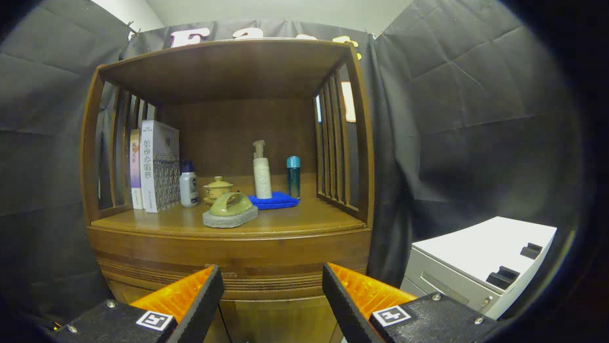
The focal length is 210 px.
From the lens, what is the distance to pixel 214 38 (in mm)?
1063

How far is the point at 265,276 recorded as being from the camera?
0.31 meters

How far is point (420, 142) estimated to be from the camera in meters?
0.99

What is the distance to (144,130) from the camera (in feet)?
1.29

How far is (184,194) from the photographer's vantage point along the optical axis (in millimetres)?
481

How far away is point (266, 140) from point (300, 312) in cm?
54.8

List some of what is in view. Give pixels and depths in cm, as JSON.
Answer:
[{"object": "brown wooden cabinet", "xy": [236, 253], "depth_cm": 30.3}, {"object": "dark cap", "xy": [187, 167], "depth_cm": 49.8}, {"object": "folded blue cloth", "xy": [274, 200], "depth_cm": 50.8}, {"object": "bench", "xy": [302, 218], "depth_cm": 41.7}]

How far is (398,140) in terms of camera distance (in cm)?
108.8

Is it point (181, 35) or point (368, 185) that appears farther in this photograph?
point (181, 35)

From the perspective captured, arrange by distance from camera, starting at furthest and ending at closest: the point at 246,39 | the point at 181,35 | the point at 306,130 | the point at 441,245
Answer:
the point at 181,35, the point at 306,130, the point at 441,245, the point at 246,39

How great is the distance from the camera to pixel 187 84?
461 millimetres

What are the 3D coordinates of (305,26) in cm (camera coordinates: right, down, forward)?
(6.9, -119.0, 120.3)

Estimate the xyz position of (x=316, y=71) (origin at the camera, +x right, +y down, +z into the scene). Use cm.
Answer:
(4.0, -28.0, 47.6)

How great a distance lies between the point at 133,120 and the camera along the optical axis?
427 mm

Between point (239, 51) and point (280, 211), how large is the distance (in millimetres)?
408

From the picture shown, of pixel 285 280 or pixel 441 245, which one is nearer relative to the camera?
pixel 285 280

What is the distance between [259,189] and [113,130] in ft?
1.40

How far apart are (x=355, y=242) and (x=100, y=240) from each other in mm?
481
